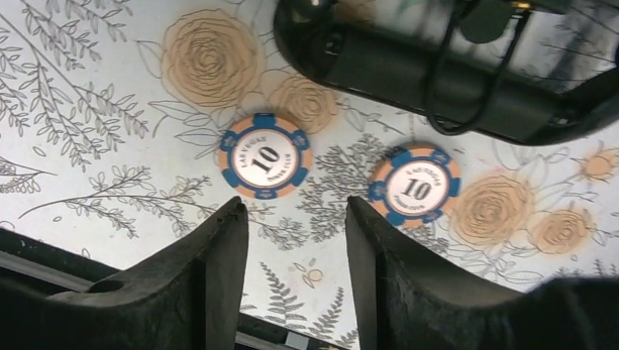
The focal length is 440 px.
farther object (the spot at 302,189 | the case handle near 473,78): The spot at 302,189.
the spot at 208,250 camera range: 0.096 meters.
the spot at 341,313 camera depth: 0.236 meters.
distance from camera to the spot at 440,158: 0.191 meters.
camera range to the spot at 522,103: 0.164 meters.
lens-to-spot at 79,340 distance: 0.046 meters.
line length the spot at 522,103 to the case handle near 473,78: 0.023 meters.
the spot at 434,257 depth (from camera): 0.094 meters.
